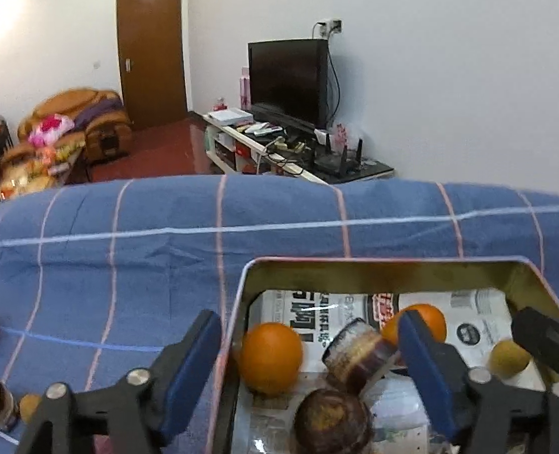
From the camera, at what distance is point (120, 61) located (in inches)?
123.49

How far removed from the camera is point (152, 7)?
2.981 m

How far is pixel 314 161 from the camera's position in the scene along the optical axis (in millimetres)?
1224

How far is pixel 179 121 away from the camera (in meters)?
3.949

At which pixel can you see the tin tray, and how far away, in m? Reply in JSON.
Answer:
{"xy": [387, 267], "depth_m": 0.180}

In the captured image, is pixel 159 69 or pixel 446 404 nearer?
pixel 446 404

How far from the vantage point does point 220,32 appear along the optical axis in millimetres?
2481

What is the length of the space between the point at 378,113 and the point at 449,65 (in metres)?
0.420

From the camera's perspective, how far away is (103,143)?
2.615m

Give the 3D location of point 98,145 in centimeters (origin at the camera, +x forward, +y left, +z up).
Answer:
(258.8, 180.1, 80.8)

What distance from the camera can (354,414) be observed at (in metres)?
0.114

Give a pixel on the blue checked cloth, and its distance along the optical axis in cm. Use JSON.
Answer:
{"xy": [127, 254], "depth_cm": 21.4}

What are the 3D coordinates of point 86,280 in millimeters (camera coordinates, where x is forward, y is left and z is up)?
(212, 158, -41)

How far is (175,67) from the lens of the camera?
358.8 centimetres

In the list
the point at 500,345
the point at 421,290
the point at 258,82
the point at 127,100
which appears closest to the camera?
the point at 500,345

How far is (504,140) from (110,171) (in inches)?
115.70

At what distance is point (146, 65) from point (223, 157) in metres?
2.441

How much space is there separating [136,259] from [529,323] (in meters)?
0.249

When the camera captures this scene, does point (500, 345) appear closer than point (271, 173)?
Yes
